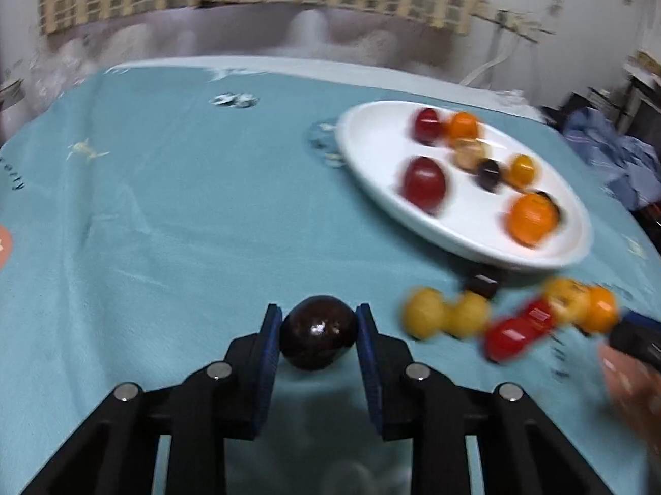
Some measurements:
(1) how wide the dark purple round fruit is? [mm]
Solution: 30 millimeters
